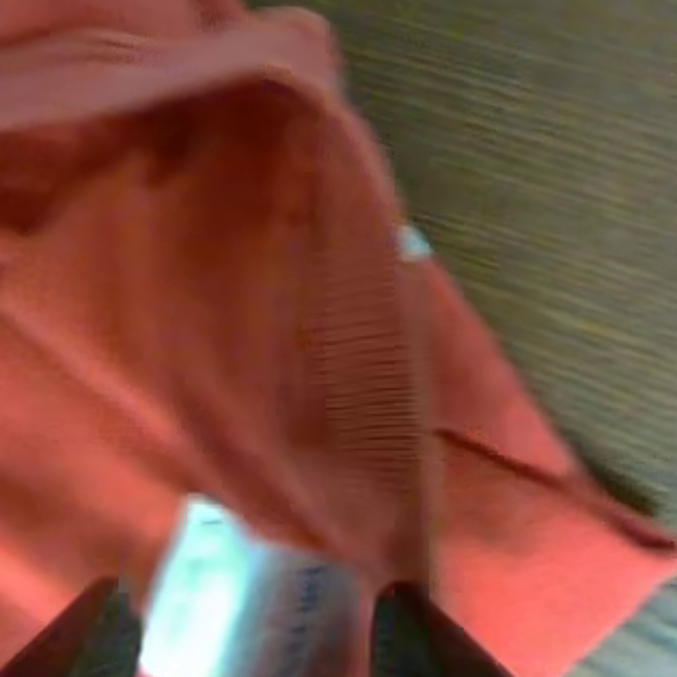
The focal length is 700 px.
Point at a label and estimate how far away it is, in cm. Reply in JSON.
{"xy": [212, 598], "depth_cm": 12.3}
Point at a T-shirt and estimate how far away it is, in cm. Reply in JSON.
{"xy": [44, 361], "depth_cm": 13.0}
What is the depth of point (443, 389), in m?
0.14
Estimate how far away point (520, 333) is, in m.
0.14
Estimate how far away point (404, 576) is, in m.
0.11
